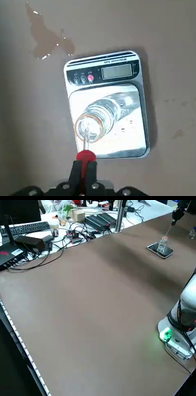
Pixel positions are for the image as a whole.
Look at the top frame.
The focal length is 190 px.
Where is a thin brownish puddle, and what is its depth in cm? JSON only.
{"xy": [47, 37], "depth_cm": 38.9}
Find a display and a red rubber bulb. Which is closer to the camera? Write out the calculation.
Display: at (116, 72), depth ≈ 34.6 cm
Red rubber bulb: at (86, 156), depth ≈ 16.1 cm
Compare the depths: 16.1 < 34.6
Closer: red rubber bulb
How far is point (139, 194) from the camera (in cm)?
10.0
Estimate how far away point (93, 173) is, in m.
0.127
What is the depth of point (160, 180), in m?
0.389
